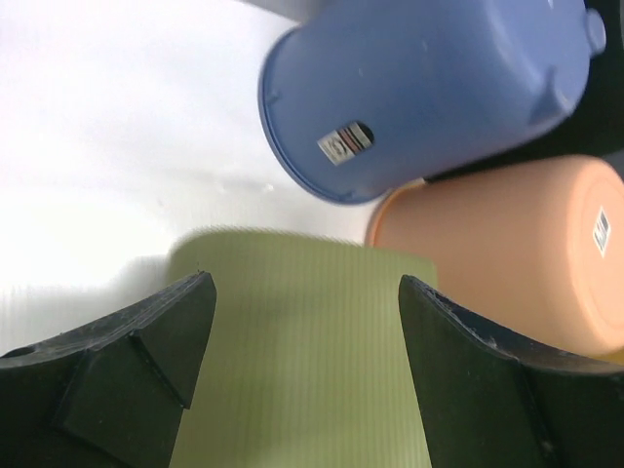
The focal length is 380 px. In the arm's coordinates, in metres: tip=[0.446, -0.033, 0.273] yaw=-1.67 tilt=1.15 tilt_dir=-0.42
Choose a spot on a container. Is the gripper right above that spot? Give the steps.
Container: pixel (382, 95)
Going straight down, the gripper lands at: (257, 281)
Offset right in the image ≈ 0.136 m
Offset up in the image ≈ 0.163 m
Image right, in the arm's axes = (cos(yaw), sin(yaw)) = (cos(-1.67), sin(-1.67)) = (-0.099, -0.995)
Image up, in the arm's axes = (-sin(yaw), cos(yaw)) = (0.995, -0.099)
Move = offset right · image right + offset up · image up = 0.136 · (-0.099, -0.995) + 0.163 · (0.995, -0.099) = (0.149, -0.151) m
Goal = tip + move = (0.446, -0.033) + (0.149, -0.151) = (0.595, -0.184) m
Length of the move = √(0.149² + (-0.151)²) = 0.212 m
Lined up (within 0.02 m)? 0.212 ≥ 0.02, so no
